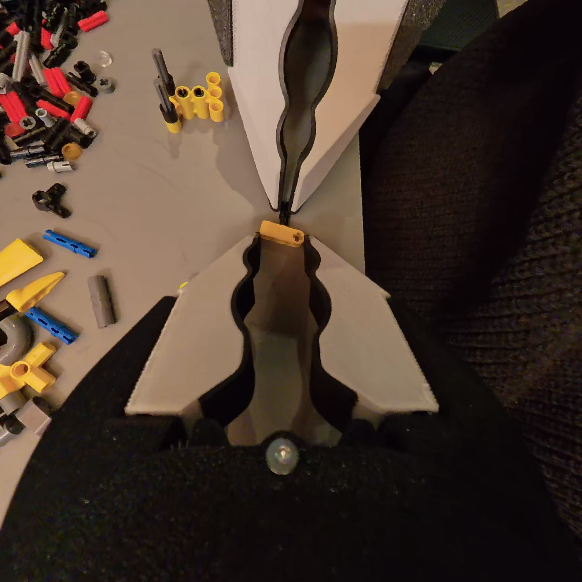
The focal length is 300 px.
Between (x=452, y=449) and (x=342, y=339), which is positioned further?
(x=342, y=339)

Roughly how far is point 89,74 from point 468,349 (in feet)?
0.768

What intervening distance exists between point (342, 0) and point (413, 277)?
12.6 centimetres

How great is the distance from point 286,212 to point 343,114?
5.5 cm

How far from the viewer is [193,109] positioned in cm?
15.1

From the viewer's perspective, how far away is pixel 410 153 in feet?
0.586

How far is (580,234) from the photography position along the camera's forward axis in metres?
0.104

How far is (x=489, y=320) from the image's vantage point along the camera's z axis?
131 millimetres

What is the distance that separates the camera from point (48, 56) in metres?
0.148

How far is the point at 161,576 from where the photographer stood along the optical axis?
0.139 feet

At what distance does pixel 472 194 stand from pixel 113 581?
0.183 m

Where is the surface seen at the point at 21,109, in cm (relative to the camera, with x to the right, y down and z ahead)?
(-13.7, -9.3, 14.0)

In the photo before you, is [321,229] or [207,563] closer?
[207,563]

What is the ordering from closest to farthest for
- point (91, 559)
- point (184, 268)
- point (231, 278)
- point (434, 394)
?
point (91, 559)
point (434, 394)
point (231, 278)
point (184, 268)

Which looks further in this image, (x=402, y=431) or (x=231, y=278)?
(x=231, y=278)

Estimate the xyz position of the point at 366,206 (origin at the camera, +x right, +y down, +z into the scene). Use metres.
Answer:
(0.048, -0.054, 0.184)

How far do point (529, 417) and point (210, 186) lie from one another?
17.8cm

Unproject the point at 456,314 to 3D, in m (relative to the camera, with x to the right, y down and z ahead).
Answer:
(0.079, 0.011, 0.144)

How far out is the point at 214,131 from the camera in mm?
158

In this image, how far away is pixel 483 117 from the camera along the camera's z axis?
0.156 metres

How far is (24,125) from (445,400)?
0.698ft

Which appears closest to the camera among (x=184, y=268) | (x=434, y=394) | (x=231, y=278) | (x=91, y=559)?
(x=91, y=559)

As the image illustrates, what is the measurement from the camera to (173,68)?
0.519ft
